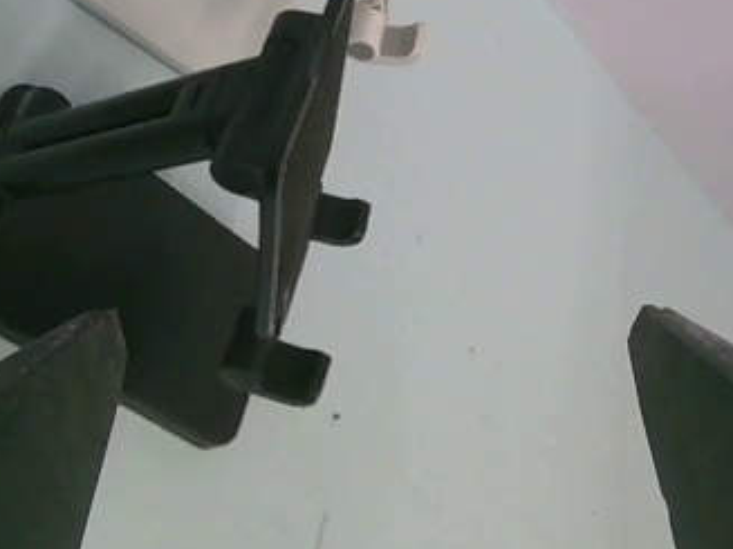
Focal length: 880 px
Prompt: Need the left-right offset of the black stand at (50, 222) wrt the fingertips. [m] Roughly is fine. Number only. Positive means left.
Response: 0.09

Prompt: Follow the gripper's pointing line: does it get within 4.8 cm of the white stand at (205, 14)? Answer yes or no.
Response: no

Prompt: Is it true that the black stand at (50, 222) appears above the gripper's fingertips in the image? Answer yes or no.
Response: yes

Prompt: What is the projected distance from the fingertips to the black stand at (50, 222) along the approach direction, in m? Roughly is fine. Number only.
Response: 0.08

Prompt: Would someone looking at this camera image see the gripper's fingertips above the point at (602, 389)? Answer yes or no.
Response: yes

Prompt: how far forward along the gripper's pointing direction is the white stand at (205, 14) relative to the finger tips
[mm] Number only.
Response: 180

